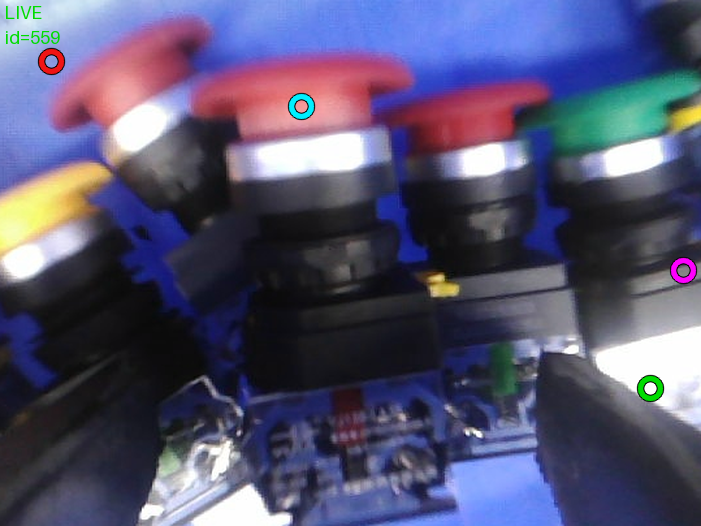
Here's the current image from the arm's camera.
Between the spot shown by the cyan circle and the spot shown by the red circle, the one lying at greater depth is the spot shown by the red circle.
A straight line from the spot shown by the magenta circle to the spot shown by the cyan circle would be 85 mm long.
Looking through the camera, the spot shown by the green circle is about 135 mm away.
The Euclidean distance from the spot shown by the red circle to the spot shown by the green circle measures 148 mm.
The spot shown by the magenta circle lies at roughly 132 mm from the camera.
